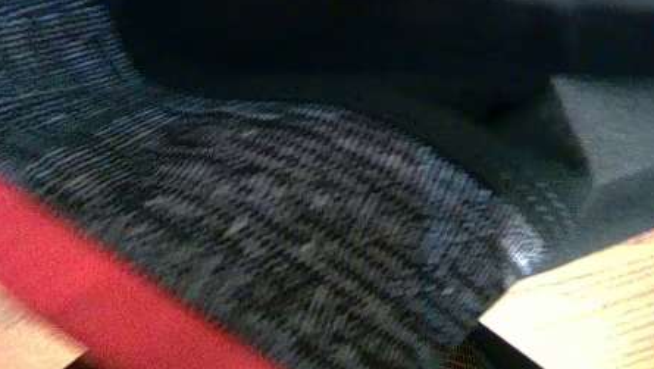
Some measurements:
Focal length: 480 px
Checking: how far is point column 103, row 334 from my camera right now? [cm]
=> Around 7.6 centimeters
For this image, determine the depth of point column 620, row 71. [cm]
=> Around 13.1 centimeters
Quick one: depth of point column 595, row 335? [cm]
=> Around 17.9 centimeters
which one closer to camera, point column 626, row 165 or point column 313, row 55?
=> Point column 313, row 55
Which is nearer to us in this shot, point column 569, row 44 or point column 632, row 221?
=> Point column 569, row 44
